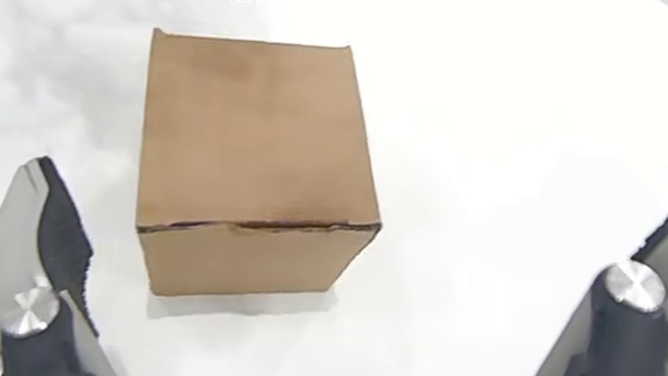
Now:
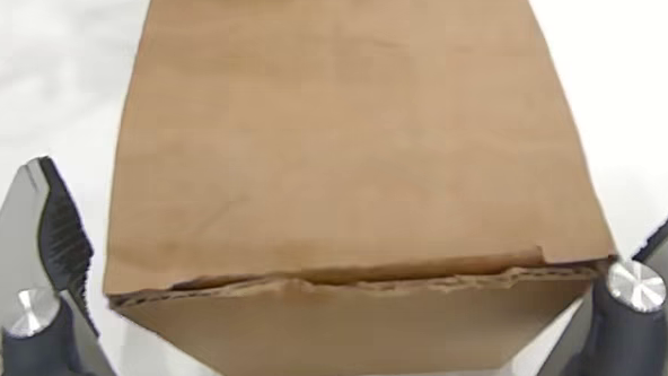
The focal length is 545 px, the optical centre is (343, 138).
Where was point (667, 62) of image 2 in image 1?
[430, 52]
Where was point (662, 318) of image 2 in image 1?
on the gripper
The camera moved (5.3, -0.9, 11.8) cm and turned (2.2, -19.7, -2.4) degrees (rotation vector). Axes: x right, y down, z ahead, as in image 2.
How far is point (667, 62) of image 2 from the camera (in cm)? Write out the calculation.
In image 1: (430, 52)
Lens distortion: too large to triangulate
Estimated depth ≈ 20.9 cm
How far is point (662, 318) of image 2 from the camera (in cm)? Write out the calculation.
In image 1: it moves with the camera, so can't triangulate
Estimated depth ≈ 7.3 cm
